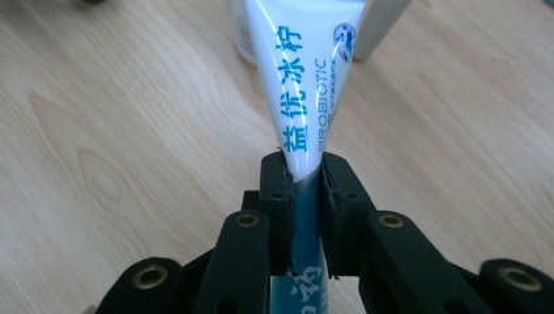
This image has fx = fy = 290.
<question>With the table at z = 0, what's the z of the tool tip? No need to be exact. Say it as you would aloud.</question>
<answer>Eight centimetres</answer>
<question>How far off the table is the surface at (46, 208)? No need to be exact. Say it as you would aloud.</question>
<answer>Zero centimetres</answer>
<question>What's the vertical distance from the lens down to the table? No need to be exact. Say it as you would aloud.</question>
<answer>Nineteen centimetres</answer>
